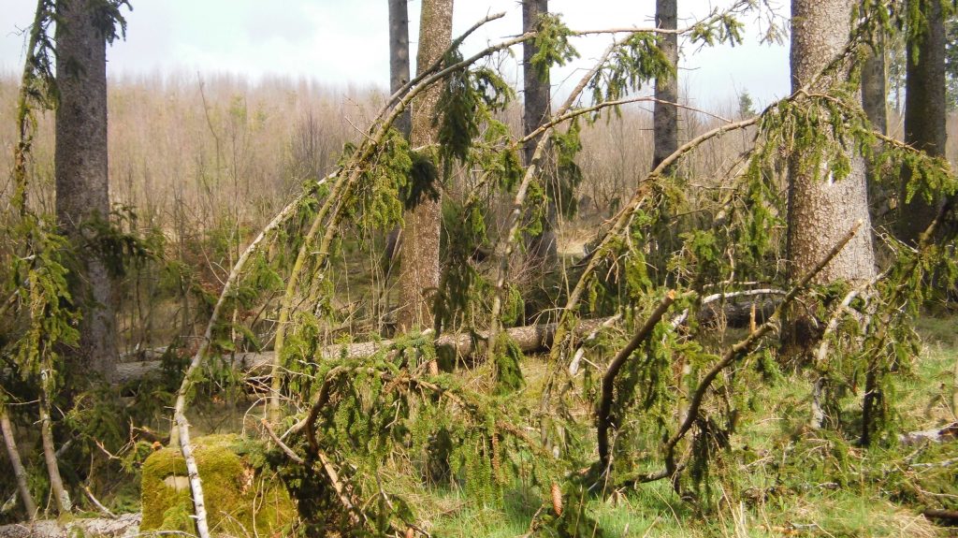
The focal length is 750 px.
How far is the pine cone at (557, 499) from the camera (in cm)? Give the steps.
Endpoints: (555, 482), (559, 516)
True span ≈ 17.6 cm
Span in the image = √((559 - 555)² + (516 - 482)²) = 34 px
Distance = focal length · true span / span in the image = 750 · 17.6 / 34 = 388.2 cm
